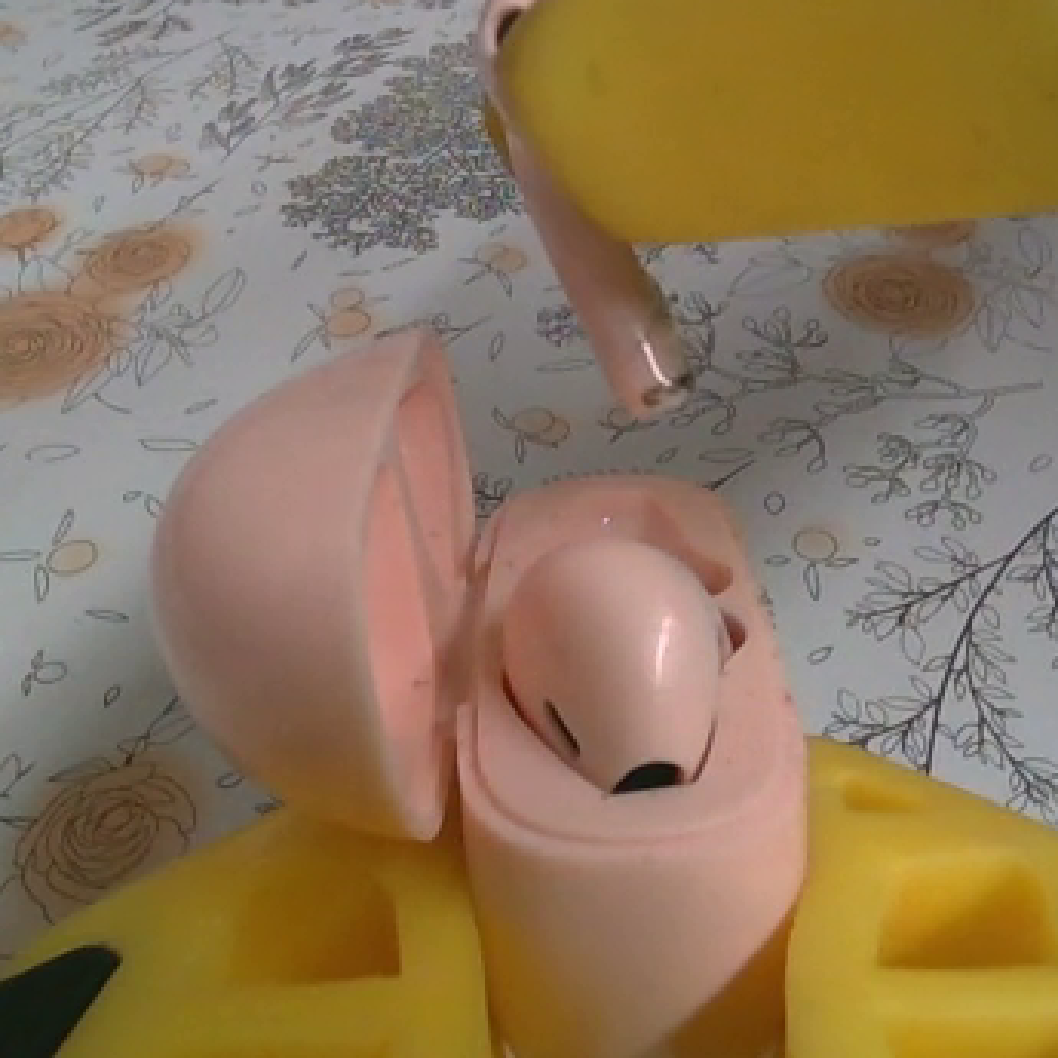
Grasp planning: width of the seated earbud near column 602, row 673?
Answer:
0.5in.
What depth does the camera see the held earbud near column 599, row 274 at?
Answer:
3.3in.
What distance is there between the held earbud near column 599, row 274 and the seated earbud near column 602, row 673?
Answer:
1.2in.
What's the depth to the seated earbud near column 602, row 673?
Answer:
2.6in.
